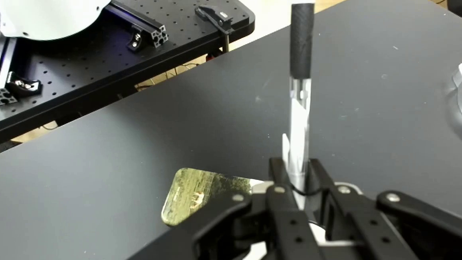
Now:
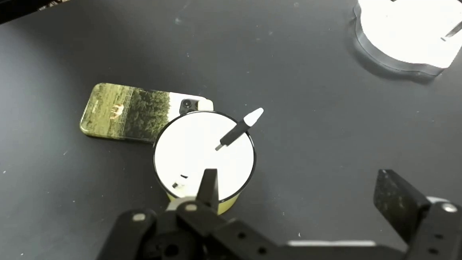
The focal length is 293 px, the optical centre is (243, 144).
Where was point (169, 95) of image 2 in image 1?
[250, 182]
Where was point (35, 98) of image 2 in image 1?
[123, 182]
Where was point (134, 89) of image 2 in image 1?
[215, 175]
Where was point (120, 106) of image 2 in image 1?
[200, 194]
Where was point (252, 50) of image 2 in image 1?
[337, 129]
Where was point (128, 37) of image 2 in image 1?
[210, 118]
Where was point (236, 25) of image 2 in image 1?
[319, 101]
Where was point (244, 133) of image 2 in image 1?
hidden
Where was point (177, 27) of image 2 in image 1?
[257, 105]
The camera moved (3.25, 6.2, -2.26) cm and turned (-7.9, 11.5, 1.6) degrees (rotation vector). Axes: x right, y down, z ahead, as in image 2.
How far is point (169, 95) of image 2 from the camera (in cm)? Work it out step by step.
Same point in image 1: (250, 182)
Lens distortion: small
Corrected for the turn = (250, 182) rotated by (7.9, -11.5, -1.6) degrees = (191, 142)
Disparity in y = 142 - 95 = 47 px
Pixels from centre = 142 - 144 = -2 px
Depth = (focal length × move down - pixels from centre × move ahead) / disparity = (293 × 6.2 - (-2) × (-2.26)) / 47 = (1816.6 - 4.52) / 47 = 1812.08 / 47 = 38.6 cm
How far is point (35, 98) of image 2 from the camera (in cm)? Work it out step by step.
Same point in image 1: (123, 182)
Lens distortion: small
Corrected for the turn = (123, 182) rotated by (7.9, -11.5, -1.6) degrees = (49, 148)
Disparity in y = 148 - 98 = 50 px
Pixels from centre = 148 - 144 = 4 px
Depth = (focal length × move down - pixels from centre × move ahead) / disparity = (293 × 6.2 - 4 × (-2.26)) / 50 = (1816.6 - (-9.04)) / 50 = 1825.64 / 50 = 36.5 cm
